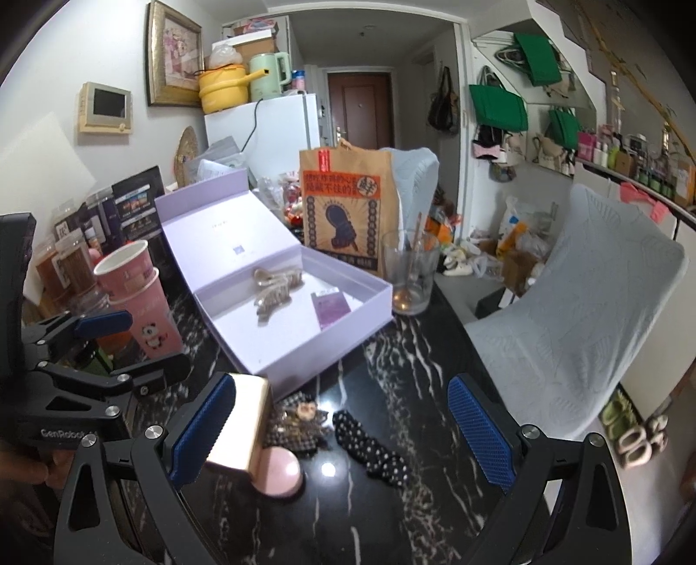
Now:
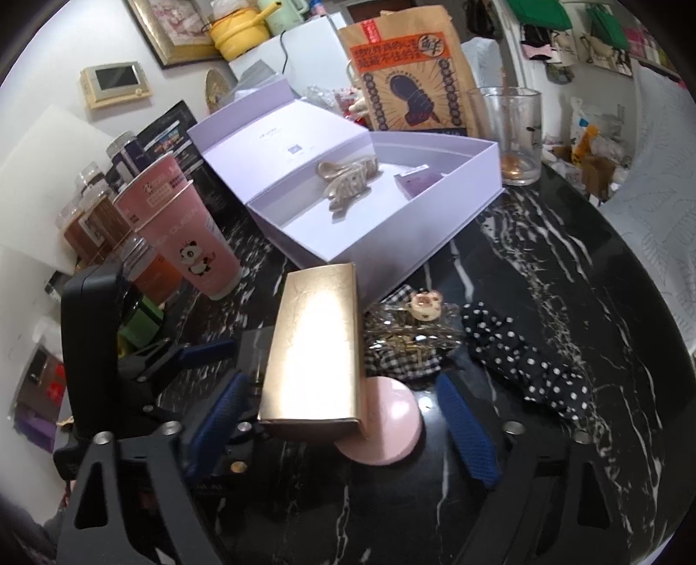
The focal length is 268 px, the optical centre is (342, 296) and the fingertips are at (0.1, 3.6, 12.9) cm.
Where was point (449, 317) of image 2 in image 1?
[322, 418]
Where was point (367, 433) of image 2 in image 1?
[255, 479]
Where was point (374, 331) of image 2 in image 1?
[274, 421]
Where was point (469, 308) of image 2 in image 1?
[336, 413]
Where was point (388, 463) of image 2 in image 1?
[278, 497]
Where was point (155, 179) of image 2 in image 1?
[133, 269]
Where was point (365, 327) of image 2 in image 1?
[269, 417]
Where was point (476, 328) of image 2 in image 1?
[339, 426]
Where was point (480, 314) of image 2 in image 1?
[342, 418]
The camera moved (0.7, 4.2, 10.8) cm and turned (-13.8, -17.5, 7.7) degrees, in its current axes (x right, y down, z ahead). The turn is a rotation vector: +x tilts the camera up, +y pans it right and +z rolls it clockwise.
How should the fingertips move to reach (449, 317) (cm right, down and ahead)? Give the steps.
Match in image 1: (322, 418)
Lens distortion: too large to triangulate
Estimated depth: about 14.7 cm
Right of the camera: about 6.2 cm
Down from the camera: about 1.2 cm
Offset = (right, down, depth) - fingertips = (6.2, 1.2, 14.7) - (0.1, 3.6, 12.9) = (6.1, -2.4, 1.8) cm
Would the fingertips close on that exact spot? no
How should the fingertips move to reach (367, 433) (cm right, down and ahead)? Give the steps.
Match in image 1: (255, 479)
Lens distortion: too large to triangulate
Estimated depth: about 11.9 cm
Right of the camera: about 1.2 cm
Down from the camera: about 6.7 cm
Offset = (right, down, depth) - fingertips = (1.2, 6.7, 11.9) - (0.1, 3.6, 12.9) = (1.1, 3.1, -1.0) cm
Would the fingertips close on that exact spot? no
